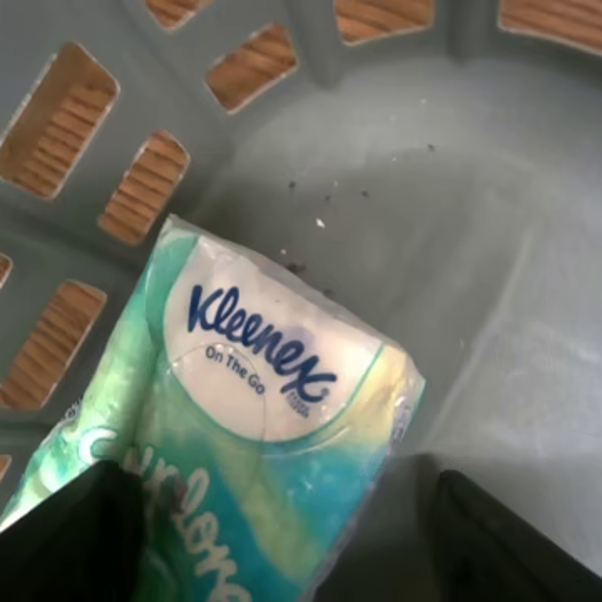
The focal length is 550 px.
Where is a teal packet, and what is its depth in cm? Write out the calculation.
Position in the image: (251, 398)
Edges: (96, 375), (353, 515)
Span in the image = sqrt((353 - 96)^2 + (515 - 375)^2) = 293 px
Actual span: about 4.4 cm
Distance from the camera = focal length * actual span / span in the image = 550 * 4.4 / 293 = 8.3 cm
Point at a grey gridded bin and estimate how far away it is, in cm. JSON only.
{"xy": [574, 251], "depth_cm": 9.9}
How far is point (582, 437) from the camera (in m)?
0.09
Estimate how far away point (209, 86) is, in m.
0.10
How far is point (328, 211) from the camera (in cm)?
11.4
